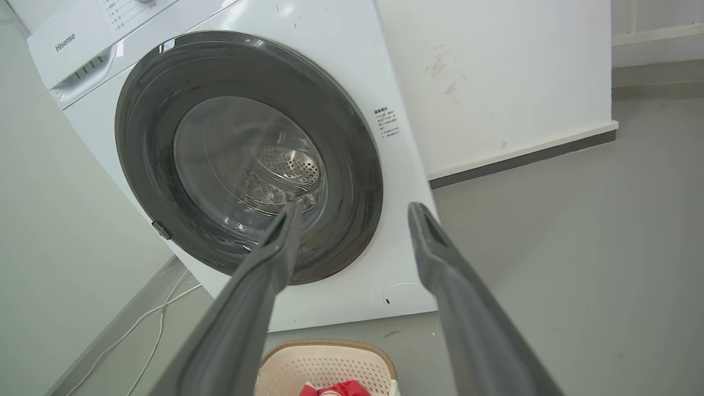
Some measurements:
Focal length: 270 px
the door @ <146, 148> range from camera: 48.4 centimetres.
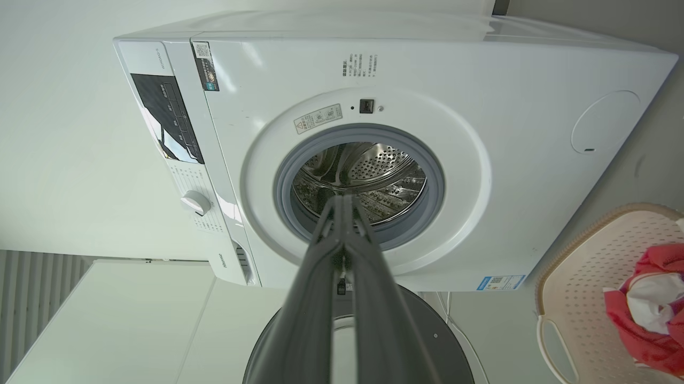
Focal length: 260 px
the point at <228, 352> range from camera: 117.1 centimetres.
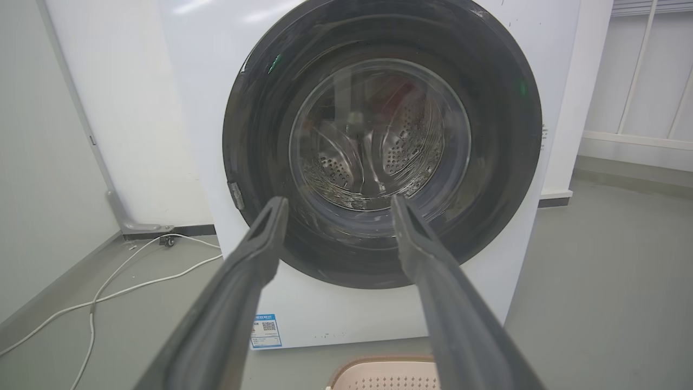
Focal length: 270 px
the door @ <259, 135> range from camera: 40.8 centimetres.
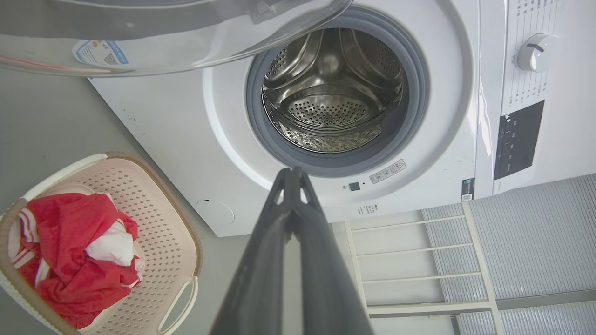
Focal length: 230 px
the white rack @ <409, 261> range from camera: 172.5 centimetres.
